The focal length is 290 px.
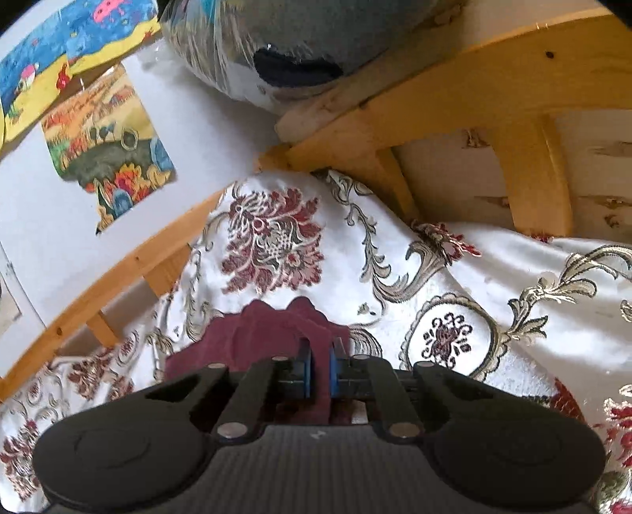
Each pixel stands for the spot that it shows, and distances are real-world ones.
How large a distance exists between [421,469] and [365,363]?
2.02 inches

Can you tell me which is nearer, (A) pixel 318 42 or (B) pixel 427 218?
(A) pixel 318 42

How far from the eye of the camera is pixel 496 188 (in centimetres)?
21.4

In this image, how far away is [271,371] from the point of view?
0.08 metres

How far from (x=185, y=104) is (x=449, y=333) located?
2.246 ft

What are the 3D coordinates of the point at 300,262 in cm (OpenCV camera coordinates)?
(-2.2, -1.0, 34.2)

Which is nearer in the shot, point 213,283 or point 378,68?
point 378,68

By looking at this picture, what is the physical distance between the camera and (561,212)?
5.81 inches

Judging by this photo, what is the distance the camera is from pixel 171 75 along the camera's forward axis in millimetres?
508

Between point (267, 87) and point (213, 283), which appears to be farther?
point (213, 283)

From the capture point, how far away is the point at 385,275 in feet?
0.84

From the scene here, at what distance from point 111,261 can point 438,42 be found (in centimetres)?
70.5

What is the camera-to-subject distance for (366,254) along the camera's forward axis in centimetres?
30.0

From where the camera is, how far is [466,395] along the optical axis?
6.8 cm

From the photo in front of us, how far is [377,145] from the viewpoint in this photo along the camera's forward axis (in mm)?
286

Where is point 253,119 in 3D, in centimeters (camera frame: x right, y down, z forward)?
(-15.3, -35.2, 60.6)

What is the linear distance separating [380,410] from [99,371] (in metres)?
0.64
